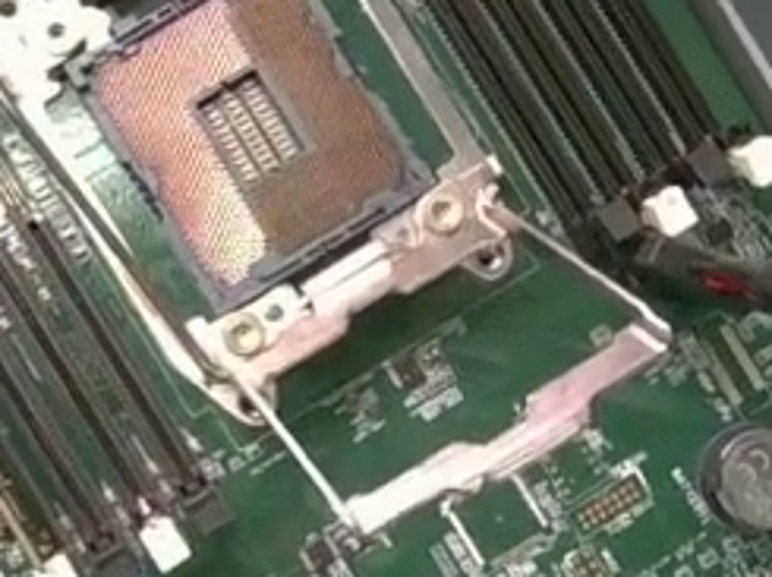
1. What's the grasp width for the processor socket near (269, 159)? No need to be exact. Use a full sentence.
From the image, the width of the processor socket near (269, 159) is estimated at 5 cm.
